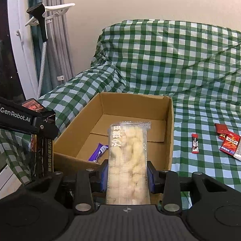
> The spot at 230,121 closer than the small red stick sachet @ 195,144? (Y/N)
N
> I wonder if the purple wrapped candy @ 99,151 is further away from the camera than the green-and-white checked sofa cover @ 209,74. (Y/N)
N
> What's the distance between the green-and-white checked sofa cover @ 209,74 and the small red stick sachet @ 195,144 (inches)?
roughly 16 in
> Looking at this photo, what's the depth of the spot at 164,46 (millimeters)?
Looks like 698 mm.
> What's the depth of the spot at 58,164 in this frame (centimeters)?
Roughly 33 cm.
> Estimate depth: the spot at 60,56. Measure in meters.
The camera is 0.98 m from the spot at 60,56.
